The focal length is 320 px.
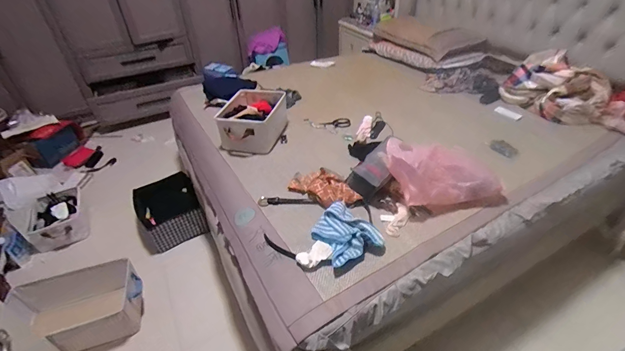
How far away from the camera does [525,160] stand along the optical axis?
1.302m

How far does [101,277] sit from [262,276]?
0.862 metres

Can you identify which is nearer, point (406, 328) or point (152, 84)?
point (406, 328)

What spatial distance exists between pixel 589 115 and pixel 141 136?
8.415 feet

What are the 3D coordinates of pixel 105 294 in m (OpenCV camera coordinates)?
(-0.916, 0.526, 1.439)

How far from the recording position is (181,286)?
1544mm

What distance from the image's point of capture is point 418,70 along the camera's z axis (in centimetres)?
199.5

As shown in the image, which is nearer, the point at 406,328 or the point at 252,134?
the point at 406,328

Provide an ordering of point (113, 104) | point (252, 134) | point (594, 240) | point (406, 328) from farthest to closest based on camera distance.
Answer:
point (113, 104), point (594, 240), point (252, 134), point (406, 328)

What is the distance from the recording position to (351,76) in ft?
6.570

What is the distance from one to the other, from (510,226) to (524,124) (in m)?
0.674

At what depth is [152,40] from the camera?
7.280ft

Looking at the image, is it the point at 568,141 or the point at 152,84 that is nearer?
the point at 568,141

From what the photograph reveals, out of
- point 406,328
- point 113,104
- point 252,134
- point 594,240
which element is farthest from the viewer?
point 113,104

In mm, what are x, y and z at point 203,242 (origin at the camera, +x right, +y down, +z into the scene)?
(-565, 344, 1675)

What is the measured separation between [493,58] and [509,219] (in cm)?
136.3

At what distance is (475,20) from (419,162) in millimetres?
1507

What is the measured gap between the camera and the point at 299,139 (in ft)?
4.933

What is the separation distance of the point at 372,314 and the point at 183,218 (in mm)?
1085

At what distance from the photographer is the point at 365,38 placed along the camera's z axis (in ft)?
8.578

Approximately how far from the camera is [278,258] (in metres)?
1.006

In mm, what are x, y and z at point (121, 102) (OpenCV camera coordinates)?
(-1311, -506, 2234)

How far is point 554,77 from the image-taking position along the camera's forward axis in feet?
4.921
